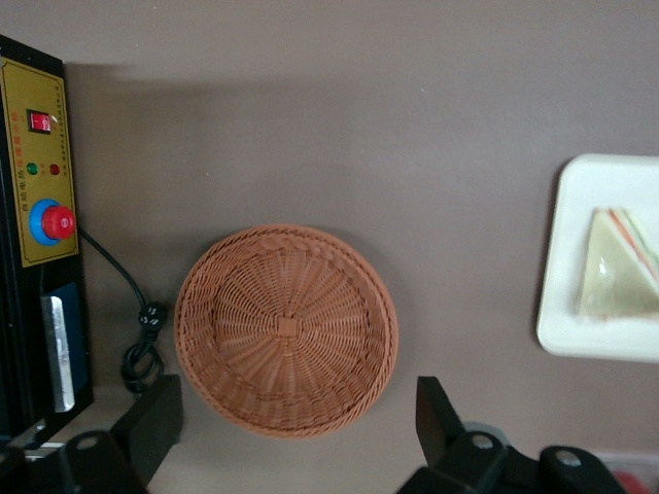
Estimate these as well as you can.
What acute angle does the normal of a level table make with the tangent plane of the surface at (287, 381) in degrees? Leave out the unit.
88
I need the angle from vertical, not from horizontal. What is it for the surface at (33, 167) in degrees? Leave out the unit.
2
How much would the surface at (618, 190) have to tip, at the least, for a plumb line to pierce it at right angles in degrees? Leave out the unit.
1
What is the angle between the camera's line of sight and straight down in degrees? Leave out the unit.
10
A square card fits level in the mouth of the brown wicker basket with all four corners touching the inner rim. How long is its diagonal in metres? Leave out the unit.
0.27
